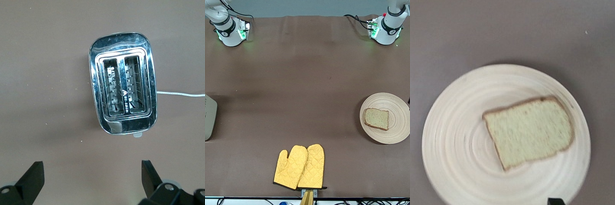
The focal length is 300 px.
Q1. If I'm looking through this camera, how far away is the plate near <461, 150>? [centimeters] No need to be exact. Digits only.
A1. 57

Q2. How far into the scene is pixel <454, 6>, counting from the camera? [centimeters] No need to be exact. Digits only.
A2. 53

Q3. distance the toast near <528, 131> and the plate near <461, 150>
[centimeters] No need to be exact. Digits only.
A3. 13

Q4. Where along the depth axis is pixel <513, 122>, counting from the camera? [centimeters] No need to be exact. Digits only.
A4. 54

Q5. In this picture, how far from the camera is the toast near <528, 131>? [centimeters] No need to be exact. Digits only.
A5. 54

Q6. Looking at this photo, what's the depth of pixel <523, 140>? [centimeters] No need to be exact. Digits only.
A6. 54

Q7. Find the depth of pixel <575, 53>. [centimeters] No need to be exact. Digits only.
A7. 55

